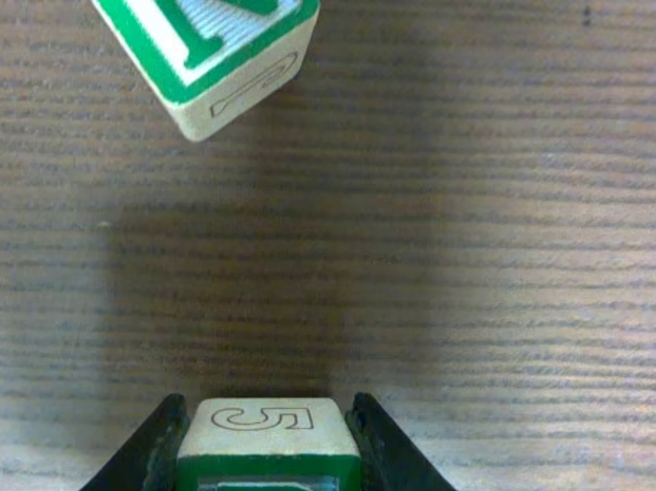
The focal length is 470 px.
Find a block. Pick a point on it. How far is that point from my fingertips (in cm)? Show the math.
Where the fingertips would meet: pixel (255, 423), depth ≈ 9.5 cm
Block: pixel (267, 457), depth ≈ 7.2 cm
Forward = object depth − fingertip depth = 7.2 − 9.5 = -2.3 cm
Right of the fingertips ≈ 0.2 cm
Down from the fingertips ≈ -0.3 cm
Total distance = √(forward² + right² + down²) = √((-2.3)² + 0.2² + (-0.3)²) = 2.3 cm
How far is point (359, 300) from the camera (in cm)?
10.6
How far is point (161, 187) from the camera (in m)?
0.103
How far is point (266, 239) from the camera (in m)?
0.104
